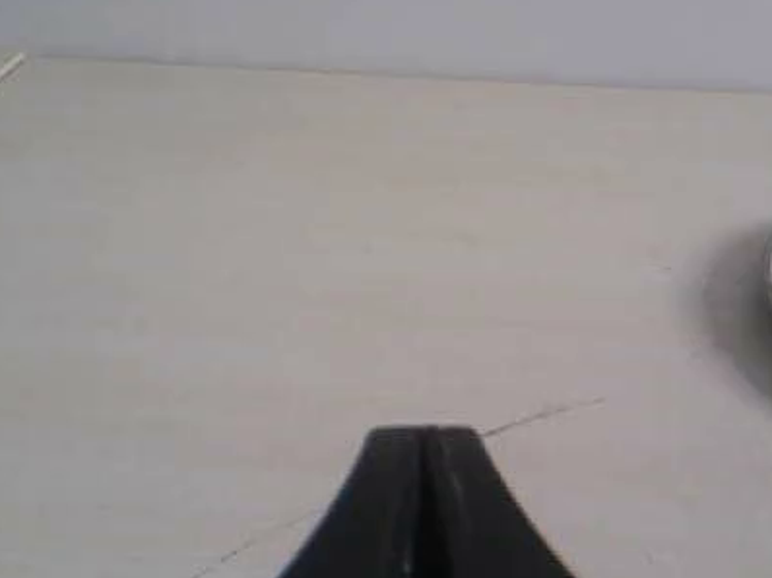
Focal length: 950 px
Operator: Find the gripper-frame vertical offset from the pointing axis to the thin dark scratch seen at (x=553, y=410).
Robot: The gripper should go 0.132 meters down.
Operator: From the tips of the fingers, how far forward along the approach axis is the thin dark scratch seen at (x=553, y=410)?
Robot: 0.244 meters more.
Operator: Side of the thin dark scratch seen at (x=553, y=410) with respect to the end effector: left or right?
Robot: Easy: right.
